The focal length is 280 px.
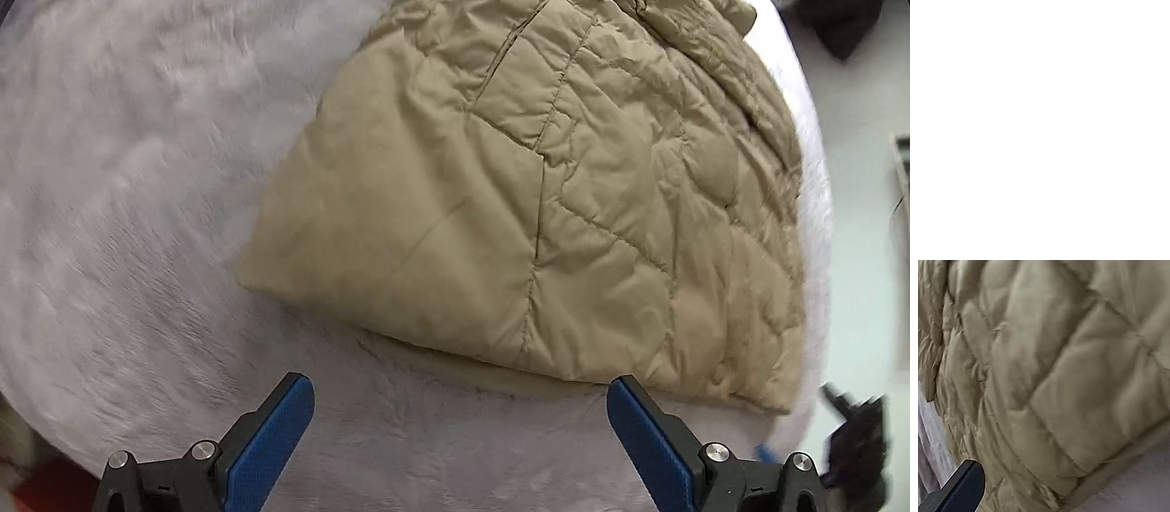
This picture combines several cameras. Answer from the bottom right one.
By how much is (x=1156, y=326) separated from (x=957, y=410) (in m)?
0.324

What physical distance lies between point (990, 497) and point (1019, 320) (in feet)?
0.822

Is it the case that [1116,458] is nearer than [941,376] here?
Yes

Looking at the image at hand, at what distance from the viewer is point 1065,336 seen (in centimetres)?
15.9

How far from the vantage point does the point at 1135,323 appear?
124 millimetres

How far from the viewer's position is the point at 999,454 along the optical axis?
26.4 cm

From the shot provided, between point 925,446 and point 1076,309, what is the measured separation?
85.9 centimetres

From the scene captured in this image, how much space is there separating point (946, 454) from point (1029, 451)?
549mm

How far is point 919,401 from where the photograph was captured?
0.806m

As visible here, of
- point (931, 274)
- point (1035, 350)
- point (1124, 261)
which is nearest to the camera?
point (1124, 261)

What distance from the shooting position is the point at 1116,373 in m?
0.139

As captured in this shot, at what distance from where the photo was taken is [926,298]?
384mm

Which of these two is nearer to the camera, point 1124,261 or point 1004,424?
point 1124,261

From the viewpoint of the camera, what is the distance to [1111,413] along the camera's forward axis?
0.146 m

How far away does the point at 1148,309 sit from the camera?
11.6cm

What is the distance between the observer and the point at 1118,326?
0.133 m

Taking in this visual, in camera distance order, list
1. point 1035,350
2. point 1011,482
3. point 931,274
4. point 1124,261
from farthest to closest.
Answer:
1. point 931,274
2. point 1011,482
3. point 1035,350
4. point 1124,261

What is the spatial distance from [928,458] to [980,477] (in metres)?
0.873

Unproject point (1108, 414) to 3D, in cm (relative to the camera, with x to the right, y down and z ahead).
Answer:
(3.5, 1.6, 14.7)

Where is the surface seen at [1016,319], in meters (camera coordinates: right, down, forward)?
(-0.021, -0.048, 0.197)

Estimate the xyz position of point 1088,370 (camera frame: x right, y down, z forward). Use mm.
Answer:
(25, -9, 150)

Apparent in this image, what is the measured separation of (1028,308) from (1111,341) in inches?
2.81

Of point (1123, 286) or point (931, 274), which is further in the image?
point (931, 274)
